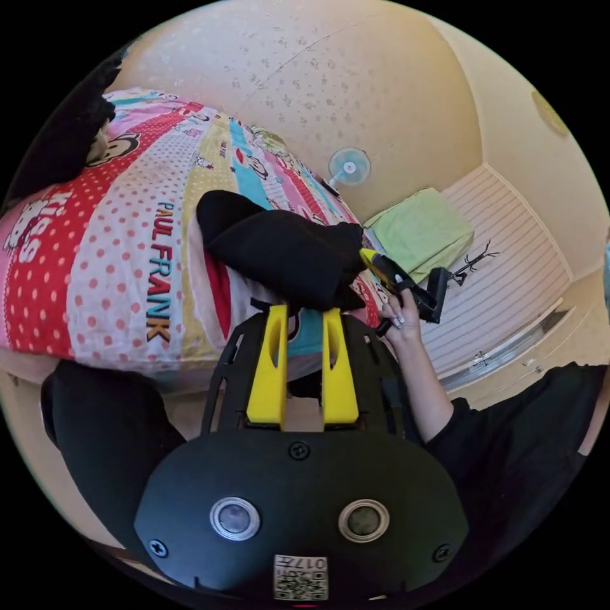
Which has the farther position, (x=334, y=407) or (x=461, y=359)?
(x=461, y=359)

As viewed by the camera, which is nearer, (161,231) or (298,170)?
(161,231)

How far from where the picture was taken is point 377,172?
1.616 m

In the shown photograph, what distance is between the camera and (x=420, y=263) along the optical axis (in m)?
1.956

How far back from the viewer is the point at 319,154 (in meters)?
1.326

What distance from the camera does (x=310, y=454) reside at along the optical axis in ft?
0.147

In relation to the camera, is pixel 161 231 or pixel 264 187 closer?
pixel 161 231

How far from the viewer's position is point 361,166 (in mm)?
1286

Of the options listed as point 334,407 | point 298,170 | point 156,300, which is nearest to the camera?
point 334,407

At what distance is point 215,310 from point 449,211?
2.862m

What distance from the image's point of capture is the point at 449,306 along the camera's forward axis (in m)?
2.002

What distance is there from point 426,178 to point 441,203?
0.396 m

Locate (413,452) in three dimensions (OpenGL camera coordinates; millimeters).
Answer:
(35, -47, -42)

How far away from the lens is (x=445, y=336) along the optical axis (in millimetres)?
2039

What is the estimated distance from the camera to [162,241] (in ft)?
0.531

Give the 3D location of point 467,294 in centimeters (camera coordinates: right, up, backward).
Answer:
(214.8, 24.2, -183.6)

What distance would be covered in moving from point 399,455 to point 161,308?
8.42 inches

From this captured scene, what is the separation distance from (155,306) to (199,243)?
108 millimetres

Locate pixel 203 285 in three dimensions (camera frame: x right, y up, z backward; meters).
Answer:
(-0.124, 0.032, -0.193)

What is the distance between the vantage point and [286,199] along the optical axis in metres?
0.580

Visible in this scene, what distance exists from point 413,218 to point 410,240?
338 millimetres

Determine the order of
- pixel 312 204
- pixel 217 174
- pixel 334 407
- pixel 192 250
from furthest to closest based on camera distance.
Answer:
pixel 312 204, pixel 217 174, pixel 192 250, pixel 334 407

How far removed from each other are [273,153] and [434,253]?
6.849ft
